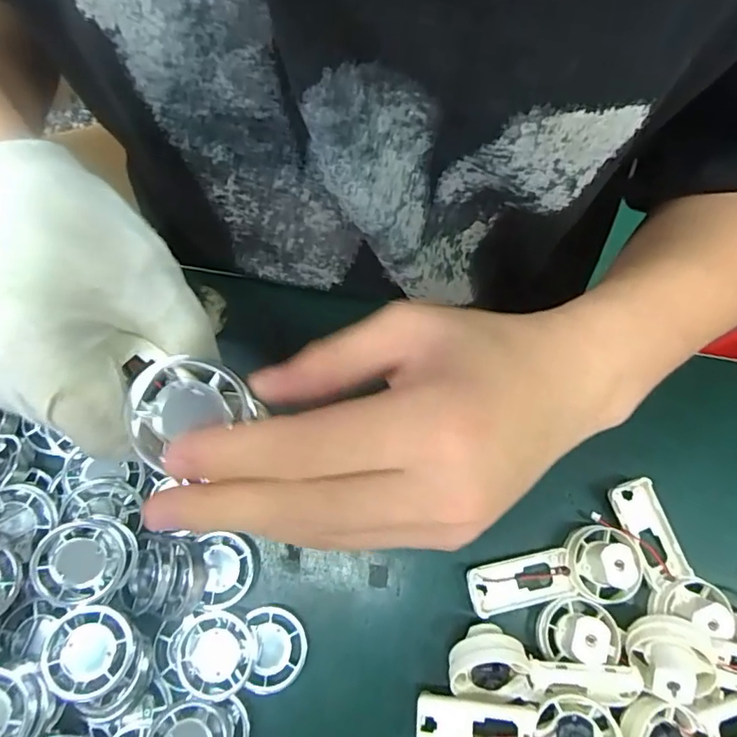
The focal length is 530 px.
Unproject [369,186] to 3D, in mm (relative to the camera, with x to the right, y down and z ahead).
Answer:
(0, -80, 231)

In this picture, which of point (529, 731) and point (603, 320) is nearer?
point (603, 320)

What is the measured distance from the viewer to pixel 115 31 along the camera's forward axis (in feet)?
0.64

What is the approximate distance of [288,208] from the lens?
0.28m

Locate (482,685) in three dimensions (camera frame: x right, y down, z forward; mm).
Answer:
(55, 153, 255)

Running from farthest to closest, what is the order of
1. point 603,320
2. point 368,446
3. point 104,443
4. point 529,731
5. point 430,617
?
point 430,617 > point 529,731 > point 603,320 > point 104,443 > point 368,446

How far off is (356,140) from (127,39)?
0.302 ft

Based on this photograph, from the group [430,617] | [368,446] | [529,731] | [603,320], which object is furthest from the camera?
[430,617]

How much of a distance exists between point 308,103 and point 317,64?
1.3 cm

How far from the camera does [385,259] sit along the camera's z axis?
27.4cm

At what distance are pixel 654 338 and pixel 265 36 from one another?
0.615 feet

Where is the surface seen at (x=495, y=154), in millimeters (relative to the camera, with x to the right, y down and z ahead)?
(53, -89, 219)

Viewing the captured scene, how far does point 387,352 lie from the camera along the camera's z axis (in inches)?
7.00

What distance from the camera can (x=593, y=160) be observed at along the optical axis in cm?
22.5

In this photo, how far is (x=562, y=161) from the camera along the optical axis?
22.1 cm

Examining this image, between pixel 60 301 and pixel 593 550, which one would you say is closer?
pixel 60 301

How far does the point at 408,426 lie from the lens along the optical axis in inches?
5.77

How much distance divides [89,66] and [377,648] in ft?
1.02

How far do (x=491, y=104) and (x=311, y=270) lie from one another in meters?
0.15

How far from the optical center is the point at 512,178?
23.4cm

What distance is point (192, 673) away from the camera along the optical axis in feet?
0.86

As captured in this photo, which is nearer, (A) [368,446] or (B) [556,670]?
(A) [368,446]

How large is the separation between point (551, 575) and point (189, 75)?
11.68 inches
